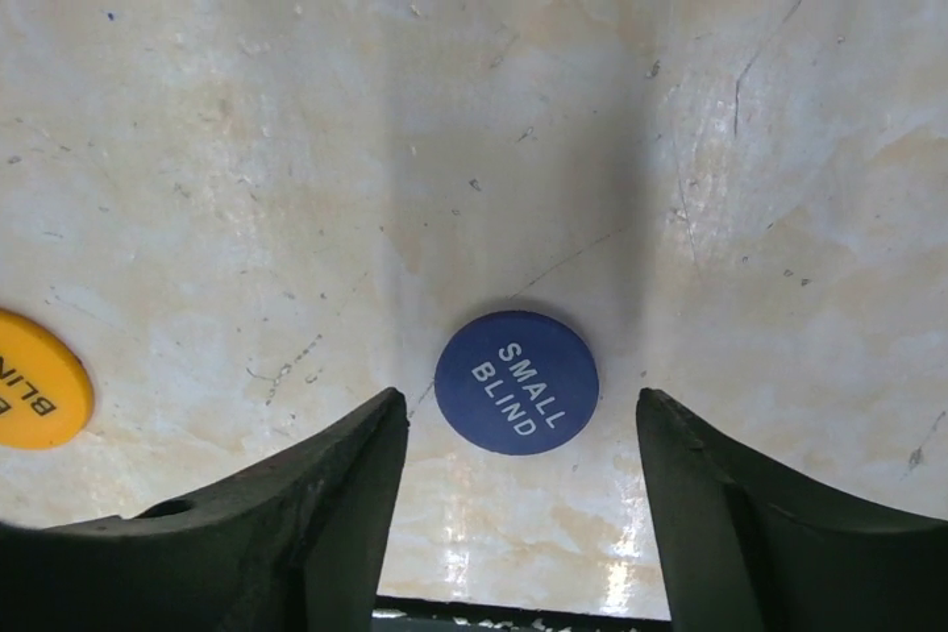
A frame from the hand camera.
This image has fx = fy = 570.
[request] Should you shift left or right to be lined up with the yellow BIG BLIND token seen at x=37, y=394?
[reply] Left
[request] From this vantage point, how far off is the round blue SMALL BLIND token seen at x=514, y=371 (cm)? A rough figure will do.
[reply] 14 centimeters
